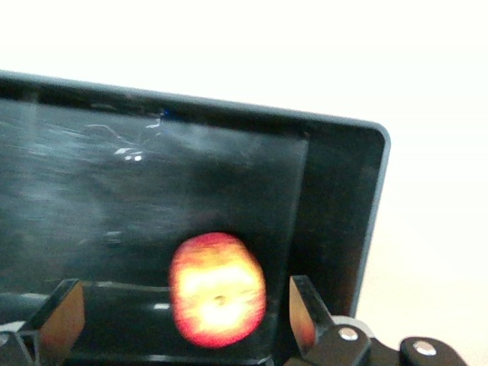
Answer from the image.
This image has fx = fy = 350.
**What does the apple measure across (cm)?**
6.7

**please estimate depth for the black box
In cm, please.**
22.8

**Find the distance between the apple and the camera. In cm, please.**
23.5

